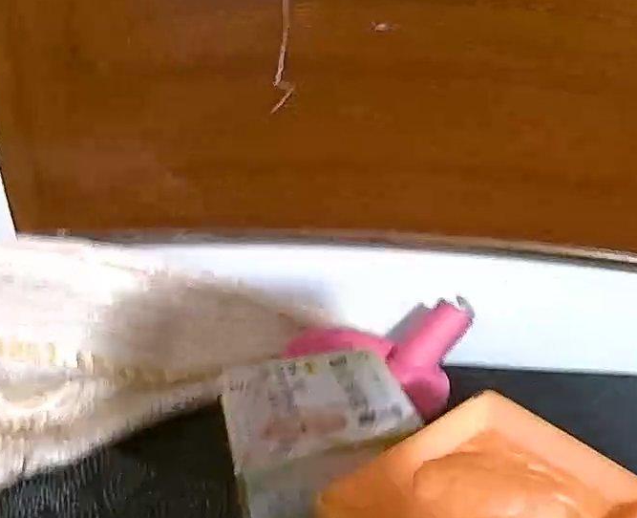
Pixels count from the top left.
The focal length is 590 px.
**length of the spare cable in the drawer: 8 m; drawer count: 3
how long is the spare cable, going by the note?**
8 m

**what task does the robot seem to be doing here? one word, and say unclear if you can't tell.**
unclear

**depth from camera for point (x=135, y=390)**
Along the camera's viewing axis, point (x=135, y=390) is 0.220 meters out.

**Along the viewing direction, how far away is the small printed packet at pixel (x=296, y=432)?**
The small printed packet at pixel (x=296, y=432) lies at roughly 0.143 meters from the camera.

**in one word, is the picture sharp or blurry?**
blurry

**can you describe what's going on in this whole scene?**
a pale, fuzzy cloth, a pink plastic-looking object, a small printed packet and an orange square container sit close together on a dark surface. behind them is a white strip, with a brown wood-look panel above it that has a pale scratch or crack.

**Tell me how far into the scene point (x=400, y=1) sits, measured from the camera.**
The camera is separated from point (x=400, y=1) by 0.171 meters.

